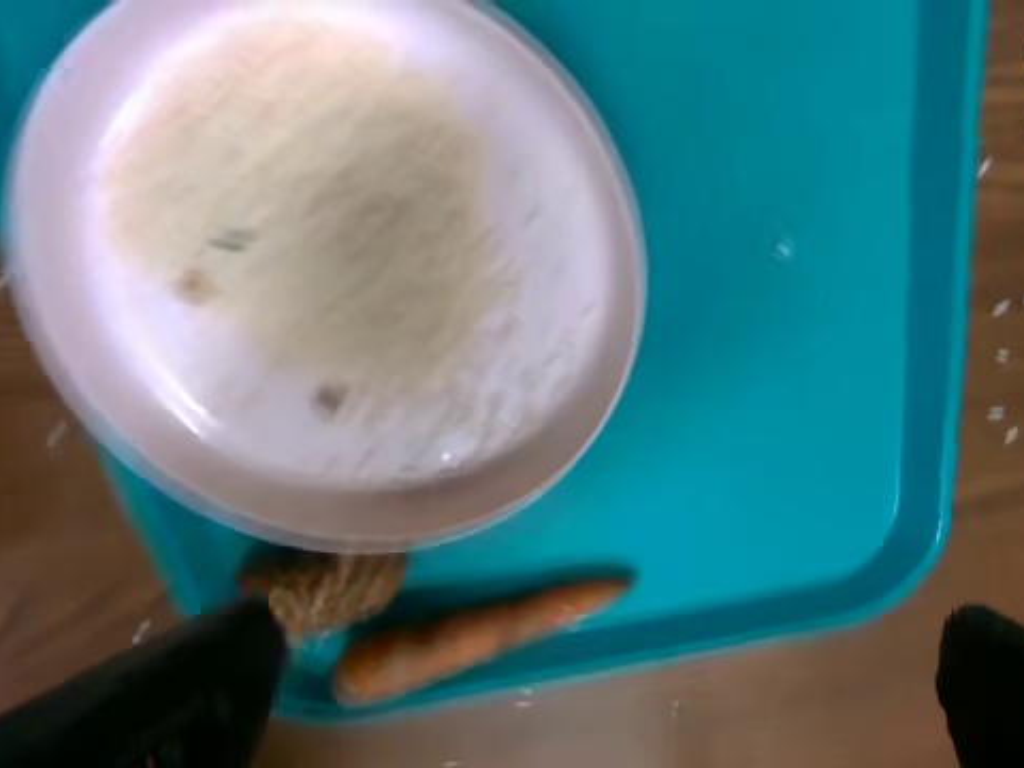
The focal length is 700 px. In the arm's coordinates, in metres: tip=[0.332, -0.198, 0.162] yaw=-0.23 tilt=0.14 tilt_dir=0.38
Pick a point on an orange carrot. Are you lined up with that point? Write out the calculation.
Orange carrot: at (400, 660)
Where the gripper would land: (559, 316)
Gap right in the picture ≈ -0.066 m
Gap up in the picture ≈ -0.138 m
Picture right, in the arm's axes = (cos(yaw), sin(yaw)) = (cos(-0.23), sin(-0.23)) = (0.974, -0.228)
Picture up, in the arm's axes = (-sin(yaw), cos(yaw)) = (0.228, 0.974)
Move = gap right · picture right + gap up · picture up = -0.066 · (0.974, -0.228) + (-0.138) · (0.228, 0.974) = (-0.096, -0.119) m
New position = tip + move = (0.332, -0.198) + (-0.096, -0.119) = (0.236, -0.317) m
Distance to move = √((-0.096)² + (-0.119)²) = 0.153 m
Lined up (within 0.02 m)? 0.153 ≥ 0.02, so no
